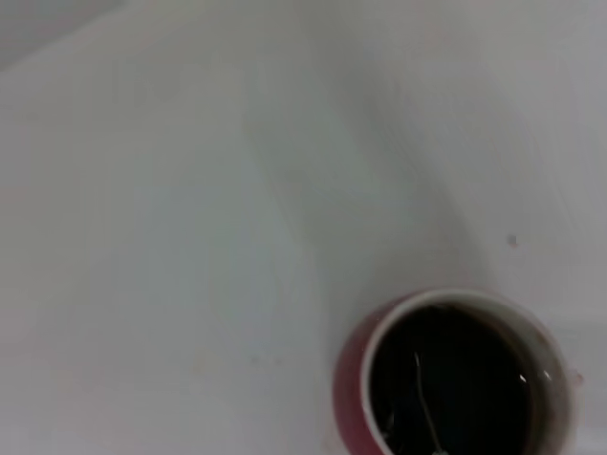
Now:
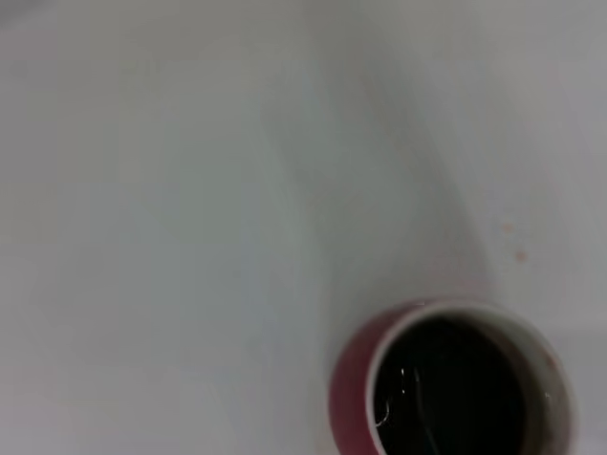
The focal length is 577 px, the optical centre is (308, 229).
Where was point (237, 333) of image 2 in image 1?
[237, 345]
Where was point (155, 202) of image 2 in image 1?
[146, 224]
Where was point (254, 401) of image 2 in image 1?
[260, 411]
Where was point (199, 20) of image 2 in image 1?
[174, 44]
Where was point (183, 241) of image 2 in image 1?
[176, 259]
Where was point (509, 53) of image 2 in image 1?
[482, 43]
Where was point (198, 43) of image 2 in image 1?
[175, 66]
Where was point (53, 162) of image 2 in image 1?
[44, 196]
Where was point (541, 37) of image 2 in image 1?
[513, 25]
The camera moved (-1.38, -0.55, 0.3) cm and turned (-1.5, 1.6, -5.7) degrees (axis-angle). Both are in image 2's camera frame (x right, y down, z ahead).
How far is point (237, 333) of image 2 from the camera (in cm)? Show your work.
Same point in image 1: (237, 345)
Lens distortion: small
With the camera's turn undone = (237, 345) rotated by (1.5, -1.6, 5.7) degrees = (211, 321)
Shift in x = 211 - 237 = -26 px
Pixels from centre = 211 - 308 = -97 px
Depth = (focal length · move right - pixels from centre · move ahead) / shift = (577 · (-1.38) - (-97) · 0.3) / (-26) = (-796.26 - (-29.1)) / (-26) = -767.16 / (-26) = 29.5 cm
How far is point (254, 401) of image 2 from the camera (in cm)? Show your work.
Same point in image 1: (260, 411)
Lens distortion: small
With the camera's turn undone = (260, 411) rotated by (1.5, -1.6, 5.7) degrees = (227, 389)
Shift in x = 227 - 254 = -27 px
Pixels from centre = 227 - 308 = -81 px
Depth = (focal length · move right - pixels from centre · move ahead) / shift = (577 · (-1.38) - (-81) · 0.3) / (-27) = (-796.26 - (-24.3)) / (-27) = -771.96 / (-27) = 28.6 cm
